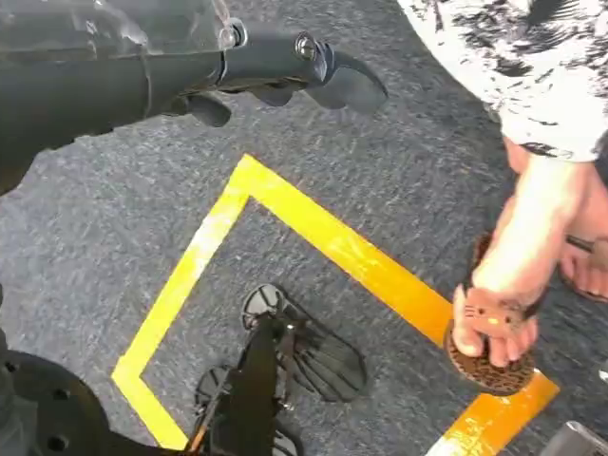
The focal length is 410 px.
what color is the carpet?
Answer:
The carpet is dark grey.
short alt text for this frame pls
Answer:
Robot and sandaled person, seen from above
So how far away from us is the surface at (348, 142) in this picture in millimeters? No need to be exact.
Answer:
560 millimetres
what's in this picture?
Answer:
It's a downward view of a carpeted floor marked with tape, with dark robot parts on the left and a person's leg and sandaled feet on the right.
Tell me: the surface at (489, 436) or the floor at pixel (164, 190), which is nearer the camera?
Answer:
the surface at (489, 436)
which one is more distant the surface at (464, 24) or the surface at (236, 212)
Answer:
the surface at (236, 212)
